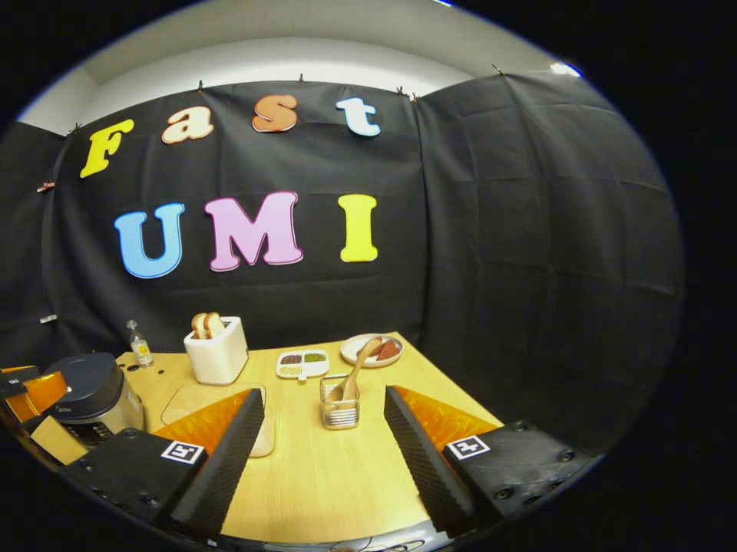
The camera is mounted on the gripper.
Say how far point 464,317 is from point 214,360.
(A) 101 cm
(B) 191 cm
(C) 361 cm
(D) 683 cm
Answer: A
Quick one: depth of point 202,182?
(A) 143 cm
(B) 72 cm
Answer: B
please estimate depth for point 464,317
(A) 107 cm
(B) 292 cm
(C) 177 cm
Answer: A
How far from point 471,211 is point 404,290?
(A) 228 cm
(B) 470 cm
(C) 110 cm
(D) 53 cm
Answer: D
